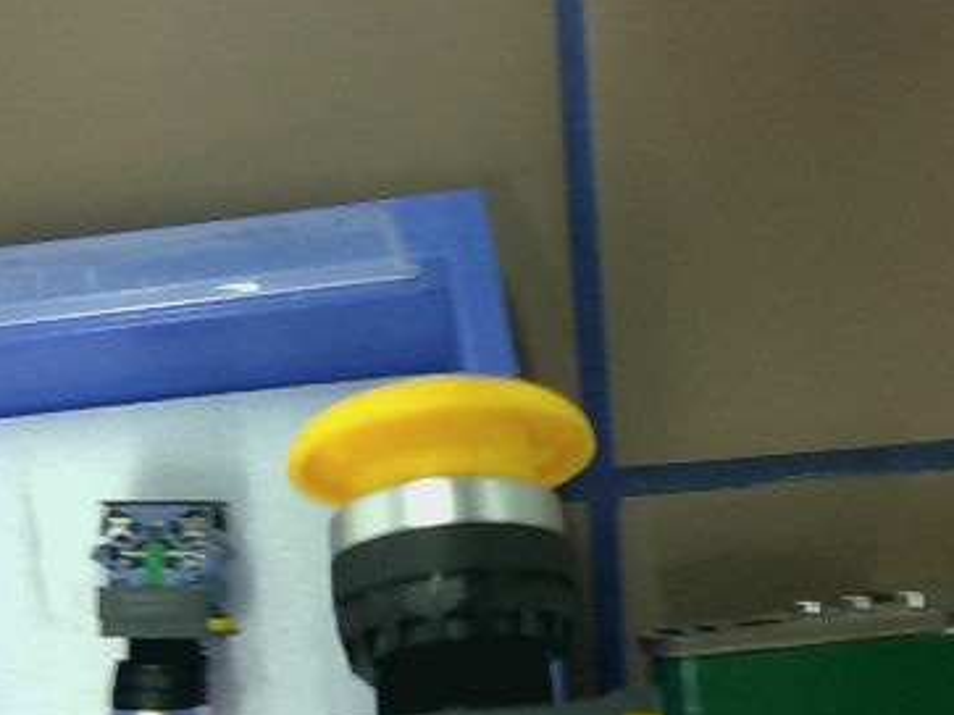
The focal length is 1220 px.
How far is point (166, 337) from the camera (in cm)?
35.5
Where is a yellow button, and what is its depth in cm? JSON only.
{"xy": [434, 427], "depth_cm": 15.4}
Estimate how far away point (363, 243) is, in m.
0.353
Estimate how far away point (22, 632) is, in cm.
38.3
